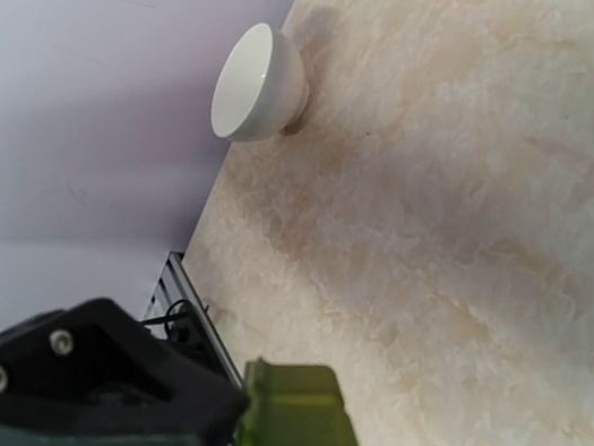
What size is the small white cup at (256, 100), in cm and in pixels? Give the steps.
Real span ≈ 10.7 cm
Edge pixels: (237, 140), (288, 39)
Apparent span = sqrt((288 - 237)^2 + (140 - 39)^2) = 113 px
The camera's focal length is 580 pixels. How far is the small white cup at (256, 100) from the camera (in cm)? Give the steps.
Distance = focal length * real span / apparent span = 580 * 10.7 / 113 = 54.9 cm
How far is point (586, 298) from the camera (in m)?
0.27
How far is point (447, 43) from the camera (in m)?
0.41
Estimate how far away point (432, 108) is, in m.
0.41
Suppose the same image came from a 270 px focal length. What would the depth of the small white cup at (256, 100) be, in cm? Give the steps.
Distance = focal length * real span / apparent span = 270 * 10.7 / 113 = 25.6 cm
